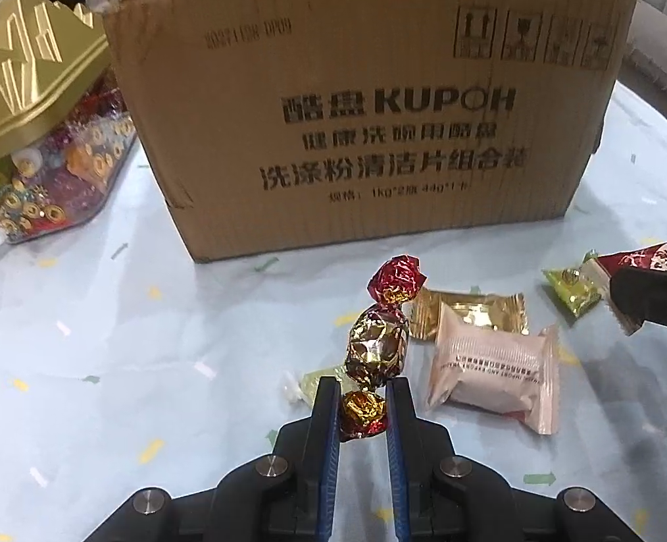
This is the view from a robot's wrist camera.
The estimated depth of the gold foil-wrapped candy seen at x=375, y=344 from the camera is 0.118 meters.
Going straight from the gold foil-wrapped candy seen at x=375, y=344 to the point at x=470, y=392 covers 0.058 meters.
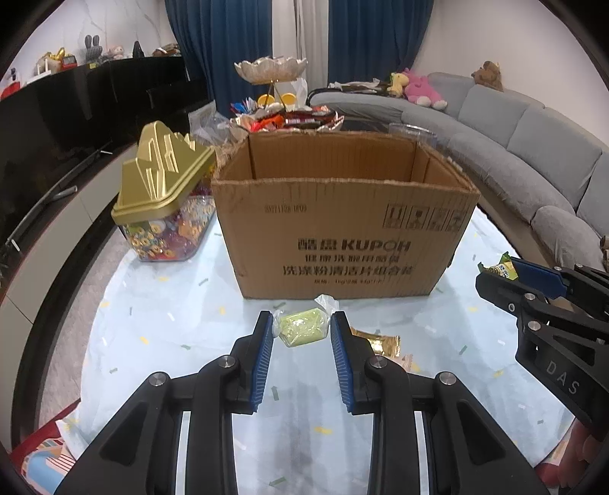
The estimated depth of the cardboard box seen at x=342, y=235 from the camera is 0.196 meters.
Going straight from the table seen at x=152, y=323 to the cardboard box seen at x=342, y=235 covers 0.248 meters.
